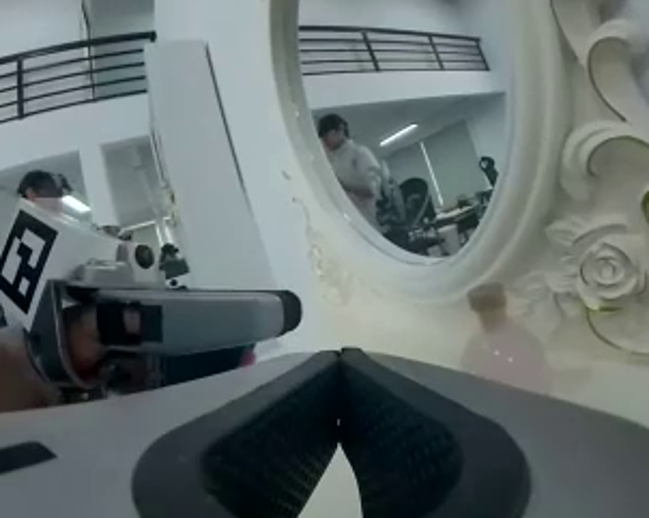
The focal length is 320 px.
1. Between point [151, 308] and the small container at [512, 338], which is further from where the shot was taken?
The small container at [512, 338]
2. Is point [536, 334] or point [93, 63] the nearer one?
Point [536, 334]
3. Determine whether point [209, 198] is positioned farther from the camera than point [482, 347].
Yep
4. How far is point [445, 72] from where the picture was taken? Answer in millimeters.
Approx. 304 mm
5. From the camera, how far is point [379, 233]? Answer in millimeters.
Approx. 515 mm
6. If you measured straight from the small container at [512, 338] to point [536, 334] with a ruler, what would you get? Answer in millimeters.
Approx. 74 mm
